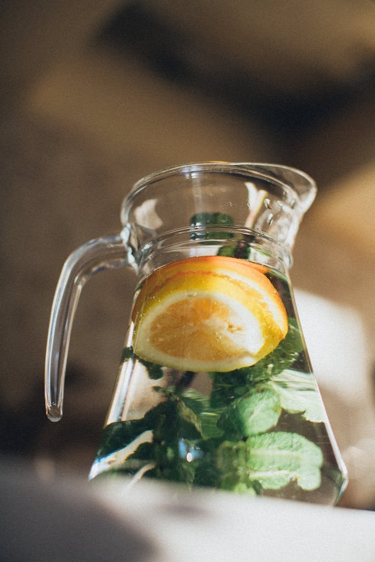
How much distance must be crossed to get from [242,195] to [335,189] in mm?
593

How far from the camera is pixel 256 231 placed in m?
0.31

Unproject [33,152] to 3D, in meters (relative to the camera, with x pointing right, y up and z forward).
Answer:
(-0.17, 0.14, 0.58)

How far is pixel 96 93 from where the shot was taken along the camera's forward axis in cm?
64

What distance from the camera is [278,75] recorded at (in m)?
0.72

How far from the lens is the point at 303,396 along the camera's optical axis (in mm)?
271

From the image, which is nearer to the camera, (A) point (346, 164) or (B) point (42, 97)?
(B) point (42, 97)

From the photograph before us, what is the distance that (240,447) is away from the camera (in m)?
0.24

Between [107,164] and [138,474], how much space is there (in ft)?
1.51

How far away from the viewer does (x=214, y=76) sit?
70cm

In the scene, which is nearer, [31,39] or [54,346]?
[54,346]

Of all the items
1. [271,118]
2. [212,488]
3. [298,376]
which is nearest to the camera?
[212,488]

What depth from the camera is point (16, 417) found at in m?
0.48

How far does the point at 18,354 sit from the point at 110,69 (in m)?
0.36

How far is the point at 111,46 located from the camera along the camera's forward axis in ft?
2.03

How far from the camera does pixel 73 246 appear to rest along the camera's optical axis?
58 cm

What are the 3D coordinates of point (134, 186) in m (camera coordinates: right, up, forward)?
(-0.03, 0.06, 0.33)

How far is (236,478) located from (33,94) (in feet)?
1.68

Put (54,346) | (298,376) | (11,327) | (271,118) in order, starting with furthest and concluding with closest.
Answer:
(271,118) → (11,327) → (54,346) → (298,376)

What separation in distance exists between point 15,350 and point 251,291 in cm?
31

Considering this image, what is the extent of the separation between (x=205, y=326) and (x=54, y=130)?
1.40 ft

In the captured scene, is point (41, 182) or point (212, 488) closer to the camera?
point (212, 488)

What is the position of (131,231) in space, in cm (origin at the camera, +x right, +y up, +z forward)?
(-4, 3, 33)
